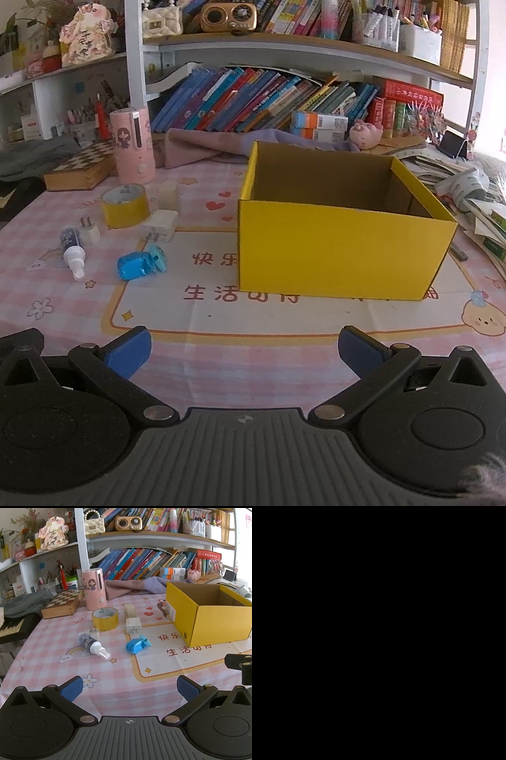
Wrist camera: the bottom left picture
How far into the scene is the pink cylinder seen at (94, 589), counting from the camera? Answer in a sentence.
The depth of the pink cylinder seen at (94, 589) is 21.1 inches.

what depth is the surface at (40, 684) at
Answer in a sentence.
The camera is separated from the surface at (40, 684) by 11.2 inches.

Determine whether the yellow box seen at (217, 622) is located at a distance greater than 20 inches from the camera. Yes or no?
No

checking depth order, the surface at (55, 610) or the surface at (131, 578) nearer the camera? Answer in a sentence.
The surface at (55, 610) and the surface at (131, 578) differ in depth, and the closer of them is the surface at (55, 610).

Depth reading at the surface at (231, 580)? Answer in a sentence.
From where the picture was taken, the surface at (231, 580) is about 26.8 inches away.

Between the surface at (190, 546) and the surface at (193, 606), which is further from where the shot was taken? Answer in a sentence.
Of the surface at (193, 606) and the surface at (190, 546), the camera is farther from the surface at (190, 546).

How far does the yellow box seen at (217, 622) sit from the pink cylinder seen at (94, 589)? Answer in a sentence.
Measured in 3D, the distance from the pink cylinder seen at (94, 589) to the yellow box seen at (217, 622) is 17.4 inches.

